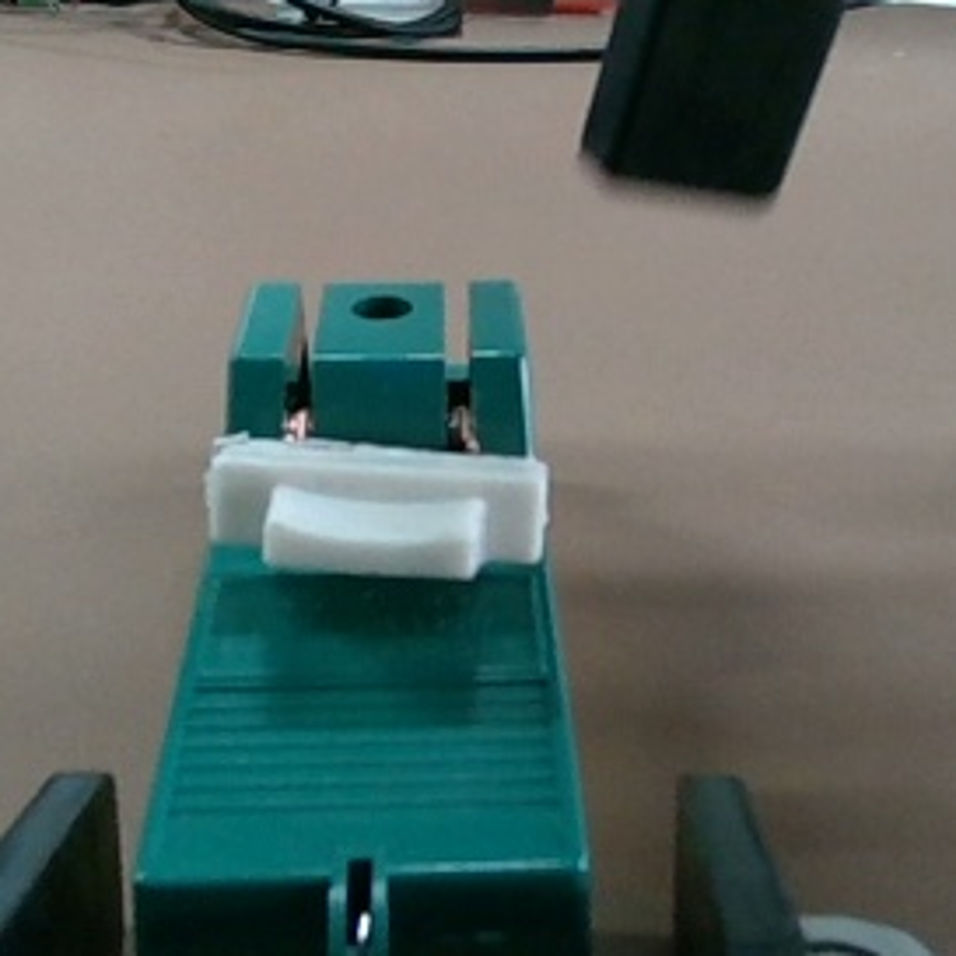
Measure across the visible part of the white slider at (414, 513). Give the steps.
Physical size ≈ 3.8 cm
Edges: (209, 497), (541, 523)
Apparent size = sqrt((541 - 209)^2 + (523 - 497)^2) = 333 px
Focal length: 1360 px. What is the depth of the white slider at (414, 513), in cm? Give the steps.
Depth = focal length * physical size / apparent size = 1360 * 3.8 / 333 = 15.5 cm
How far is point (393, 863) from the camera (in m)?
0.129
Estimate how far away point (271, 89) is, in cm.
49.3
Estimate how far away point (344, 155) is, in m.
0.422
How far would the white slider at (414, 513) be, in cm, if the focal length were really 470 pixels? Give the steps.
Depth = focal length * physical size / apparent size = 470 * 3.8 / 333 = 5.4 cm
